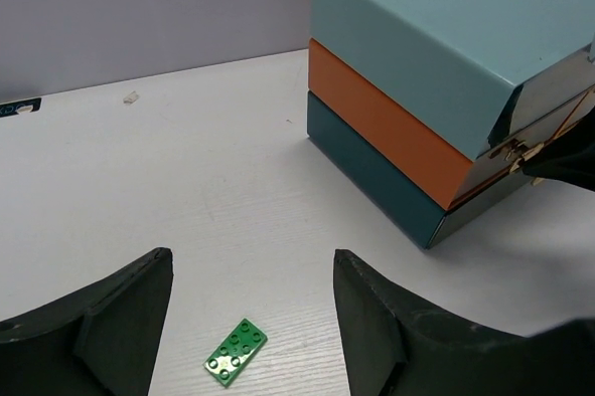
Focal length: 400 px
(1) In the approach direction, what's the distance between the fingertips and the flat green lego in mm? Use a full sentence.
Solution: The fingertips would draw even with the flat green lego after a forward move of 64 mm.
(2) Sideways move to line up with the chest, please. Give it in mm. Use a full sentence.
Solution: The left/right gap between the gripper fingers and the chest measures 130 mm right.
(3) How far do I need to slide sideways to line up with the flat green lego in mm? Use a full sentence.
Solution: In the left-right direction, the flat green lego is displaced from the claw by 26 mm left.
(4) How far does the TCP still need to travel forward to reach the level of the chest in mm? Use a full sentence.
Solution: The axial distance from the jaws to the chest is 224 mm.
